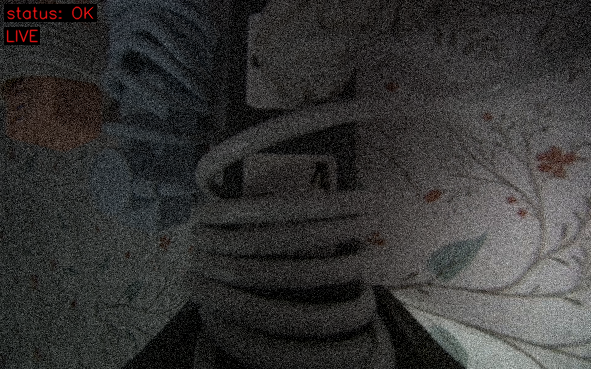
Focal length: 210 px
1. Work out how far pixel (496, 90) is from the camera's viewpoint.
104 millimeters.
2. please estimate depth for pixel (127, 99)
134 millimeters.
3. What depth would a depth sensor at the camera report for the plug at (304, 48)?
54 millimeters.
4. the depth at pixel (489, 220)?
104 millimeters.
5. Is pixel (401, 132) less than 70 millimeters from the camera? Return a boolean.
False
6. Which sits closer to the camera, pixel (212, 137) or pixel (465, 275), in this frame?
Pixel (465, 275).
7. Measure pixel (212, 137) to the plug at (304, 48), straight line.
127 millimeters.
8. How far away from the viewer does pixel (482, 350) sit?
103 millimeters.
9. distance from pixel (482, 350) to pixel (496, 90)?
122 millimeters.
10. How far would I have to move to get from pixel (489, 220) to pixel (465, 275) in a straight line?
29 millimeters.
